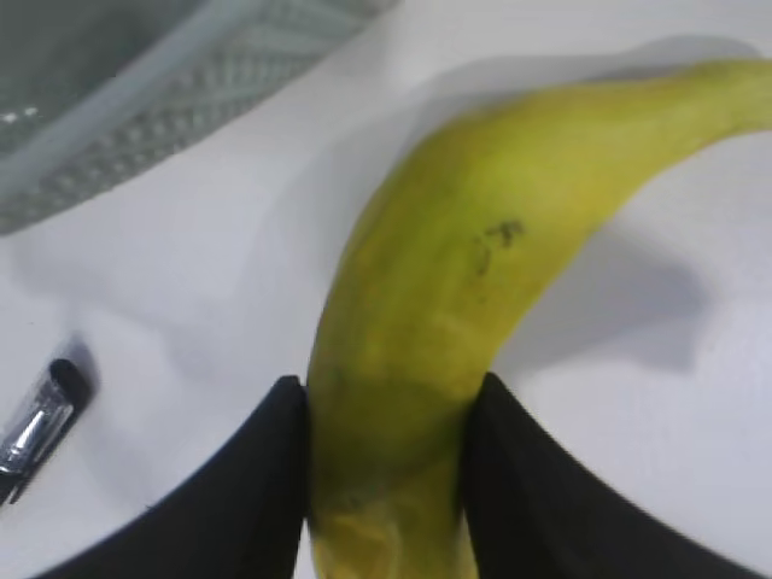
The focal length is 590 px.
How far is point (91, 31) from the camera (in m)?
0.13
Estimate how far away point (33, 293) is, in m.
0.15
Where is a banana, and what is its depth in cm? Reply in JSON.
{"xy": [465, 234], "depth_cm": 9.0}
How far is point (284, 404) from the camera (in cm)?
10.1
